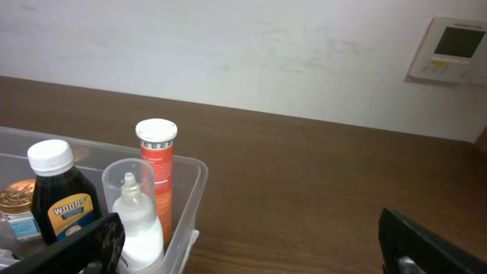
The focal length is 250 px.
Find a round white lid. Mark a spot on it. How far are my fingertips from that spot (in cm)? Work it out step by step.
Where the fingertips would meet: at (240, 226), depth ≈ 9.5 cm
Round white lid: at (156, 130), depth ≈ 21.2 cm
Forward = object depth - fingertip depth = 21.2 - 9.5 = 11.7 cm
Right of the fingertips ≈ -7.3 cm
Down from the fingertips ≈ -4.0 cm
Straight-line distance = √(forward² + right² + down²) = √(11.7² + (-7.3)² + (-4.0)²) = 14.4 cm
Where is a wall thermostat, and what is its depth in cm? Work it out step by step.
Position in the image: (452, 53)
Edge pixels: (446, 80), (453, 19)
Apparent size = √((453 - 446)² + (80 - 19)²) = 61 px
True size ≈ 12.7 cm
Distance from the camera = focal length · true size / apparent size = 250 · 12.7 / 61 = 52.0 cm
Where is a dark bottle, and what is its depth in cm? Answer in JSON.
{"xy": [65, 208], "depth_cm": 22.6}
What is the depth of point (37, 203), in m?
0.22
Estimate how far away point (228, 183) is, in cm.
38.0
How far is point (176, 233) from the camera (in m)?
0.18
